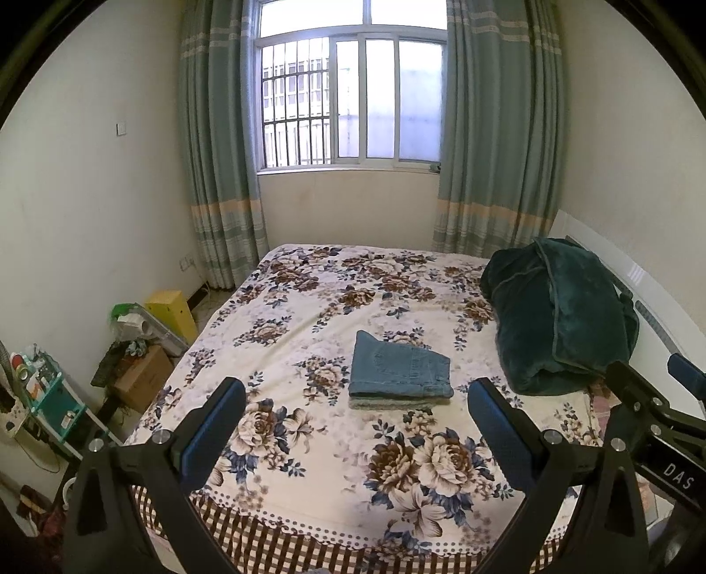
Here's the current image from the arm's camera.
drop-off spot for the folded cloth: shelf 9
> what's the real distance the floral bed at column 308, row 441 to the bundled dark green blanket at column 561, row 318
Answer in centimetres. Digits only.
86.0
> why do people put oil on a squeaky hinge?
oil cuts the friction between the moving parts so the hinge turns smoothly and quietly.
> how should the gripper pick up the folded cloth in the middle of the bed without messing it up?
grip all the layers together and lift slowly
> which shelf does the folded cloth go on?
shelf 9
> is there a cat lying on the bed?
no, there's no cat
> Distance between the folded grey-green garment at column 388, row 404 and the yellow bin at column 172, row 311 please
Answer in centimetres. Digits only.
144.8
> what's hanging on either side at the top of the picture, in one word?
curtains
